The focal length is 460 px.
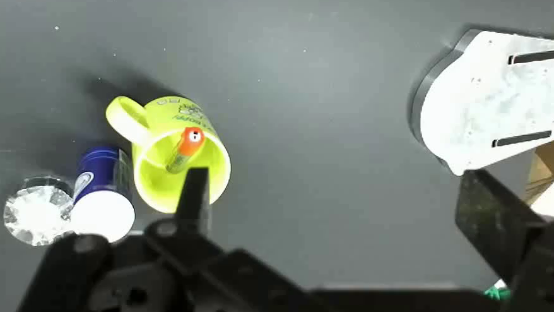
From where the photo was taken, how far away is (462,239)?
2.385ft

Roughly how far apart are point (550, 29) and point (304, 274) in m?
0.454

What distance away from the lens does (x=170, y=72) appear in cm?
46.5

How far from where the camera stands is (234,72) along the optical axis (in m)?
0.488

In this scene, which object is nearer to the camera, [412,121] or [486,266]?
[412,121]

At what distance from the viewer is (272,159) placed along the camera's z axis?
0.550 metres

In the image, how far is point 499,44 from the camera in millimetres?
564

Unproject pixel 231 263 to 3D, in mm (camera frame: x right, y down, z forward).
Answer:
(-9, 22, 95)

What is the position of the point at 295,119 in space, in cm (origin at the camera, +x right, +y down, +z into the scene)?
(2.1, -4.3, 53.9)

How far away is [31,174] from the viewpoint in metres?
0.462

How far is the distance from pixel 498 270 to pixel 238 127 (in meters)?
0.398

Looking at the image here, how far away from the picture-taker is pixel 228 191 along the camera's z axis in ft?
1.805

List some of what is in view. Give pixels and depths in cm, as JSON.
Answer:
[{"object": "marker", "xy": [188, 147], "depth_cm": 39.2}]

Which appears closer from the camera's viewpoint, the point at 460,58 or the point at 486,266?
the point at 460,58

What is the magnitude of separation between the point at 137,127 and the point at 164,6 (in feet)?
0.418

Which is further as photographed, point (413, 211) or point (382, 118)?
point (413, 211)

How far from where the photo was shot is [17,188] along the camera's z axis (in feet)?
1.521

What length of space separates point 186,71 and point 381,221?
0.349 metres
